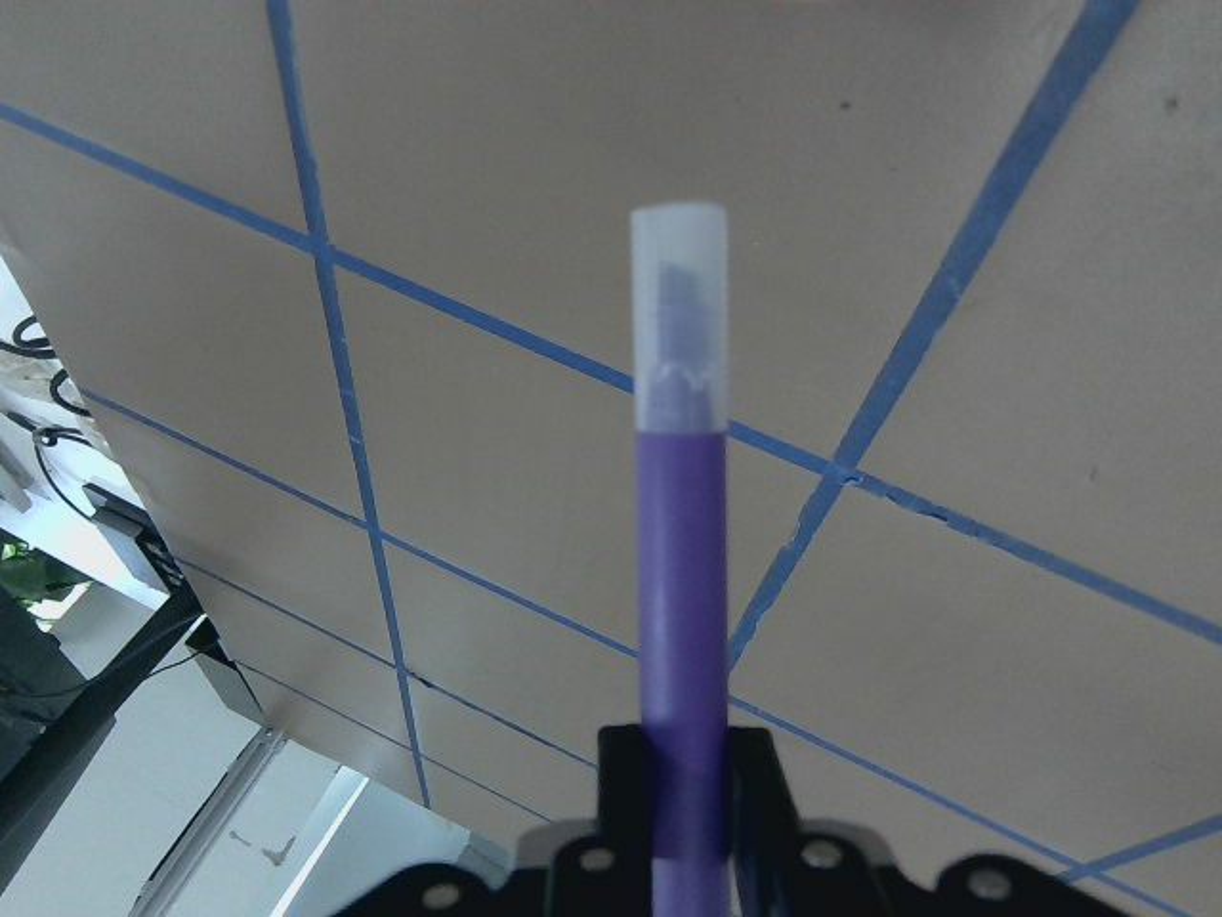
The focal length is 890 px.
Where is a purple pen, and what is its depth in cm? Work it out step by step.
Location: (676, 237)
Edges: (641, 559), (725, 559)
Span in the image = 725 − 641 = 84 px
Actual span ≈ 1.3 cm
Distance from the camera = focal length × actual span ÷ span in the image = 890 × 1.3 ÷ 84 = 13.8 cm
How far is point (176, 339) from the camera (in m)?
0.506
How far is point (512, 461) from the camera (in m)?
0.449
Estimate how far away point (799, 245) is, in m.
0.283
